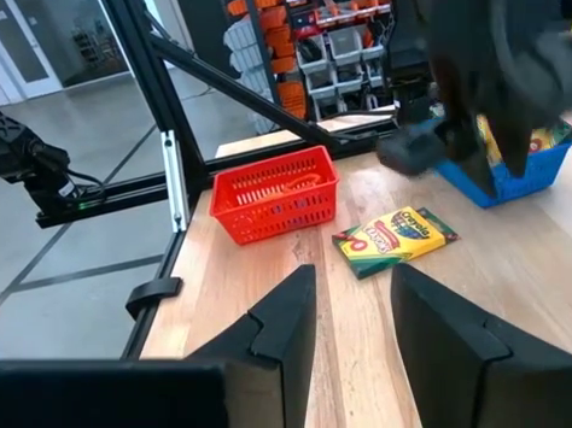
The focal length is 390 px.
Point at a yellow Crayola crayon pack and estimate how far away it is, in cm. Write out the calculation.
Position in the image: (383, 242)
Edge pixels: (345, 257), (441, 220)
Apparent size = √((441 - 345)² + (257 - 220)²) = 103 px
Actual size ≈ 11.5 cm
Distance = focal length · actual size / apparent size = 390 · 11.5 / 103 = 43.5 cm
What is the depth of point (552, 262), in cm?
34.8
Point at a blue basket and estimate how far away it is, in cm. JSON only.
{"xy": [544, 162], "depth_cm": 40.8}
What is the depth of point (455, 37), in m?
0.205
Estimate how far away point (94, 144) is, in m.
3.447
